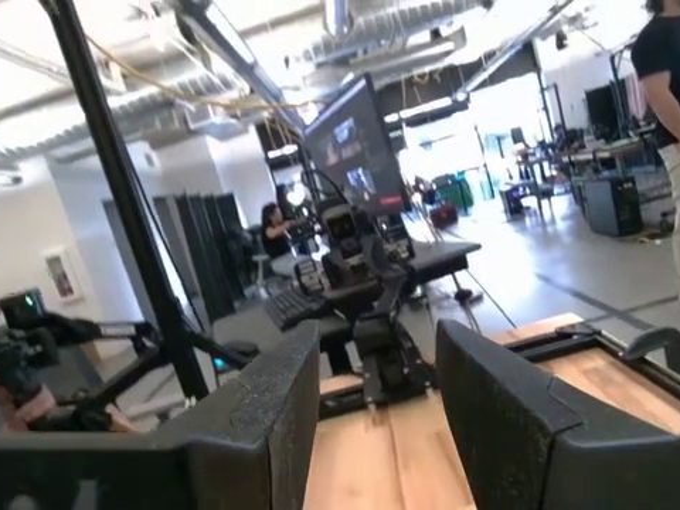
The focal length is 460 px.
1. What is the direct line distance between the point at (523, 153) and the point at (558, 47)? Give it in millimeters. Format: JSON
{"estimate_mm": 1312}
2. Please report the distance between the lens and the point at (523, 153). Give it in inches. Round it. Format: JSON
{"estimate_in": 227}
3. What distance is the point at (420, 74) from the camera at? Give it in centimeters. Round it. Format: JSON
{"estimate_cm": 584}
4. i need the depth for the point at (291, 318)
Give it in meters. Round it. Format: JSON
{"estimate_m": 1.28}
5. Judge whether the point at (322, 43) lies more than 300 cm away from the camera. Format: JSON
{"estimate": true}
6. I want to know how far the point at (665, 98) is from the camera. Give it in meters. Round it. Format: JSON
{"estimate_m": 2.35}
